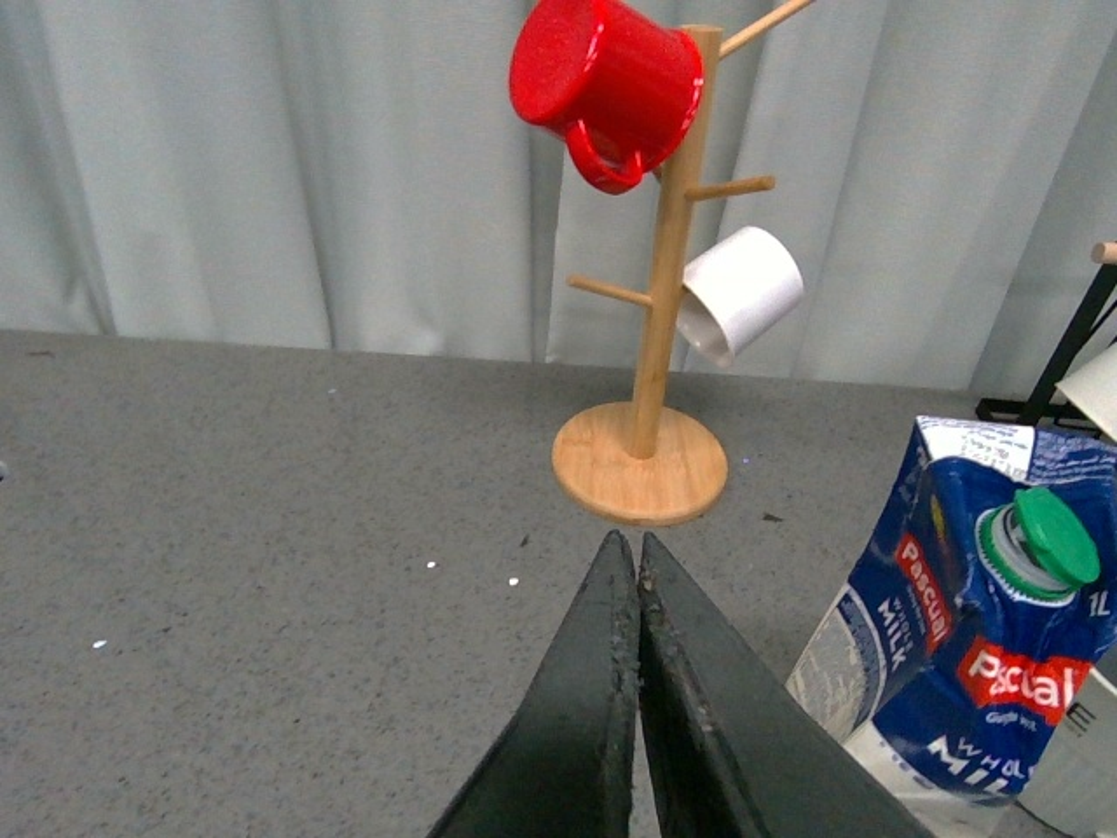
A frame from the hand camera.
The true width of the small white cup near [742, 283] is 0.063 metres.
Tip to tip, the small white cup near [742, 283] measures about 0.092 metres.
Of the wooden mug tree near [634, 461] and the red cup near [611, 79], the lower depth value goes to the red cup.
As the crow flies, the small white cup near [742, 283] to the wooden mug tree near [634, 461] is 0.151 metres.
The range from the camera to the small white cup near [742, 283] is 0.433 metres.
